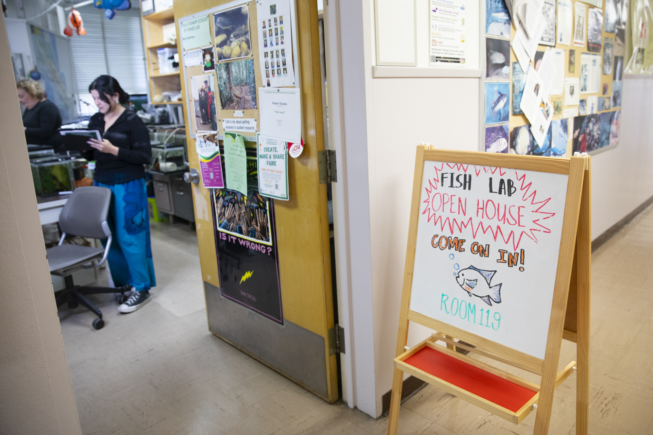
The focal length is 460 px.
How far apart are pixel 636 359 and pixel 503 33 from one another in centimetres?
171

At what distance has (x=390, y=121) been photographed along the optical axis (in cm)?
172

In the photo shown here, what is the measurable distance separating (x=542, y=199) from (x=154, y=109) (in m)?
5.39

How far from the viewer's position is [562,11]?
9.09ft

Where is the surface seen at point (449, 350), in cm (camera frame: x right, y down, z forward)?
(43, 47, 160)

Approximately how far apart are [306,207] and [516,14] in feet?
4.78

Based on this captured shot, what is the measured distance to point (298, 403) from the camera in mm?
2033

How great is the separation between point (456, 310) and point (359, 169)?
607 mm

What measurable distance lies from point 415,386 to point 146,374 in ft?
4.41

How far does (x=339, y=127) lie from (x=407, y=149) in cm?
30

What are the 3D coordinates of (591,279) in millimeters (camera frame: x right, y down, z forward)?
(1851, 431, 3182)

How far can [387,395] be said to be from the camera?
1.93 m

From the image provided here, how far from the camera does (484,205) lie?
147 cm

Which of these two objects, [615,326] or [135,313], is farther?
[135,313]

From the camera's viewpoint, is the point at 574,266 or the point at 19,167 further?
the point at 574,266

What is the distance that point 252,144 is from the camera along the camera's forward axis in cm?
204

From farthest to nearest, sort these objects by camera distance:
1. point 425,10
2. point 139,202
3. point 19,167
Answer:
1. point 139,202
2. point 425,10
3. point 19,167

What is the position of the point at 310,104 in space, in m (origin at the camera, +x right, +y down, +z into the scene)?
(-0.06, -0.43, 1.75)

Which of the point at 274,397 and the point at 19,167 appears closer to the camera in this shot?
the point at 19,167

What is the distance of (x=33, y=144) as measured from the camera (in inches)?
153

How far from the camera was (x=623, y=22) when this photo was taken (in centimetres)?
372

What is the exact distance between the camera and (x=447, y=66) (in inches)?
75.6

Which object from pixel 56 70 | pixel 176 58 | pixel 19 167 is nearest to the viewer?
pixel 19 167
